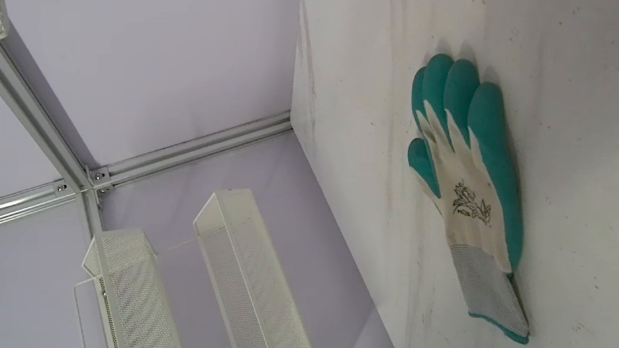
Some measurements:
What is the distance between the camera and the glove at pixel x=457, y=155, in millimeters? Approx. 360mm
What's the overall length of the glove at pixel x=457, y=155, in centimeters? Approx. 22.7cm
